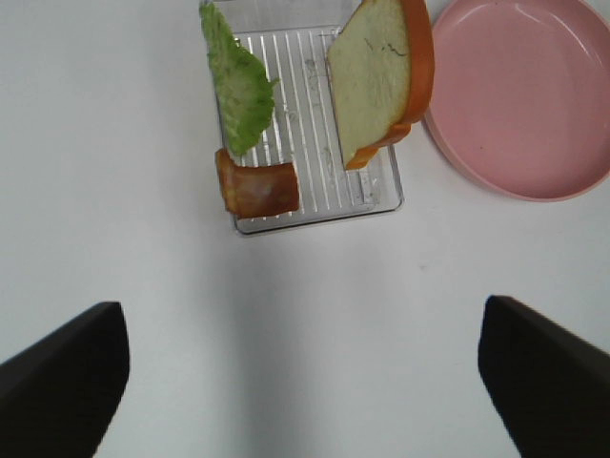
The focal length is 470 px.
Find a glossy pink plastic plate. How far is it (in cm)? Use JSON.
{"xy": [518, 116], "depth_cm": 44.5}
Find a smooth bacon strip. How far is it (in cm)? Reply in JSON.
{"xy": [254, 191], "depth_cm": 39.1}
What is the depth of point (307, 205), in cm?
40.1
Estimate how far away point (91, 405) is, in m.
0.10
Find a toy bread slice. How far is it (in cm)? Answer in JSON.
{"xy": [382, 52], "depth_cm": 32.1}
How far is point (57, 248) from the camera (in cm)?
36.1
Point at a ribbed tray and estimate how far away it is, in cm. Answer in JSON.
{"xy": [299, 137], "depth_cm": 41.0}
